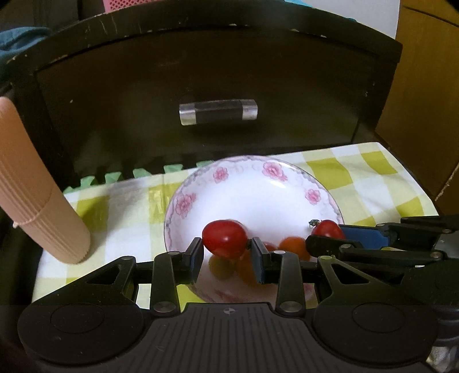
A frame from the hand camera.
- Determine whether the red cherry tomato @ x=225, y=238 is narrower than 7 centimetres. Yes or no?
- yes
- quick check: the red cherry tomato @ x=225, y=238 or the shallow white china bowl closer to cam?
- the red cherry tomato
